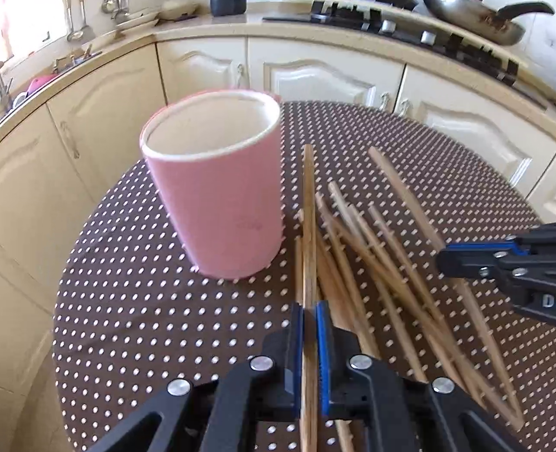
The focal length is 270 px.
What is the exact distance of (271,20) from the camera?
569mm

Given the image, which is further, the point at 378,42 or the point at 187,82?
the point at 187,82

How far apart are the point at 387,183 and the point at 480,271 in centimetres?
17.2

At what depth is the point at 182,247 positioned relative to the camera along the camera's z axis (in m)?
0.22

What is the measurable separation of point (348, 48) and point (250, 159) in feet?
1.76

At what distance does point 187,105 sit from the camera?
16.1 cm

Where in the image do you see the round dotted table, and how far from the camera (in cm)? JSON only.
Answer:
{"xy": [140, 309], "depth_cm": 18.4}

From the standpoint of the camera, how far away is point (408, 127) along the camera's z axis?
1.148ft

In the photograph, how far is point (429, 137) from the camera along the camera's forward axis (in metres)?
0.34

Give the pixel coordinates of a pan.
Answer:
[474,19]

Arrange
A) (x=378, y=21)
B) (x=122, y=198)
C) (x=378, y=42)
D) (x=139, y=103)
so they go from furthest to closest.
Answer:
(x=139, y=103) > (x=378, y=21) > (x=378, y=42) > (x=122, y=198)

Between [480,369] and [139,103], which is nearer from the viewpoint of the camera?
[480,369]

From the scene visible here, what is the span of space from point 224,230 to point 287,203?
0.332 ft

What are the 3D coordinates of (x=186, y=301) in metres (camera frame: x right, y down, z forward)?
(-0.071, 0.056, 0.189)

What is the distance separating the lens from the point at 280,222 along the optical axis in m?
0.19

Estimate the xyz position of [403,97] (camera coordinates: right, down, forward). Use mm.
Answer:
(274, -297, 502)

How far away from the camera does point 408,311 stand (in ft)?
0.58

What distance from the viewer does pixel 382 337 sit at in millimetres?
166

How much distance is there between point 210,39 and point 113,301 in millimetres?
755

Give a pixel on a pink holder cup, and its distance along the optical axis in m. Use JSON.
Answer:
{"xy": [223, 196], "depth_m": 0.137}
